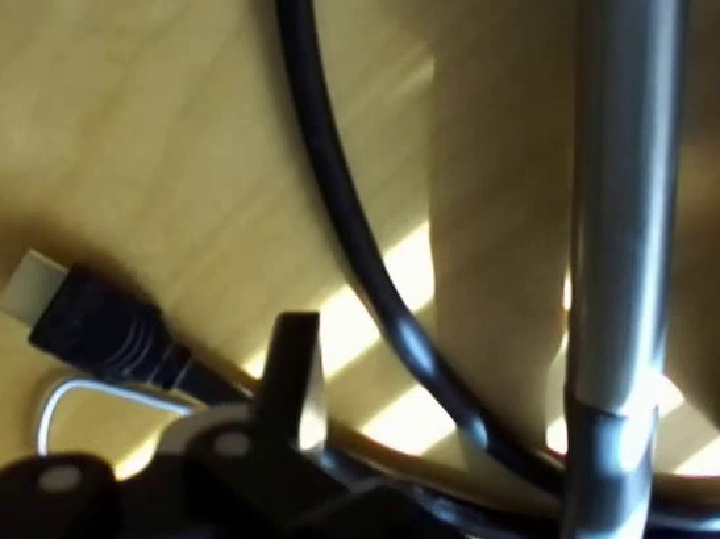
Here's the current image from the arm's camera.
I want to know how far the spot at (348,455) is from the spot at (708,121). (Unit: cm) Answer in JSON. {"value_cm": 11.0}
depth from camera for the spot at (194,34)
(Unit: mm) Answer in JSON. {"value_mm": 198}
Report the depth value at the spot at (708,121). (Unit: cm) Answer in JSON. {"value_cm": 20.3}
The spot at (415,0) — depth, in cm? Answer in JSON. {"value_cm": 19.6}
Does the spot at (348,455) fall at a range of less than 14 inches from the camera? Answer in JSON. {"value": true}
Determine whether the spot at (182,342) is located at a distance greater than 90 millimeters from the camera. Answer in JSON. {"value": true}
